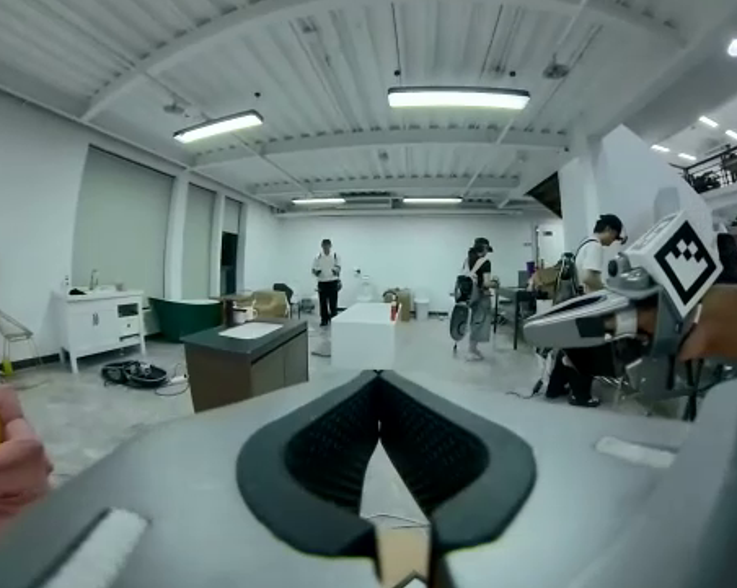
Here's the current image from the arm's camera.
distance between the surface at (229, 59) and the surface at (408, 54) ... 1.50 m.
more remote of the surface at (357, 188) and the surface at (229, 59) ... The surface at (357, 188).
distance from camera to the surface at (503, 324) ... 4.62 m.
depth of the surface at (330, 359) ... 3.09 m.
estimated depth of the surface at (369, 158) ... 3.40 m.
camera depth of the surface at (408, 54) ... 1.37 m.
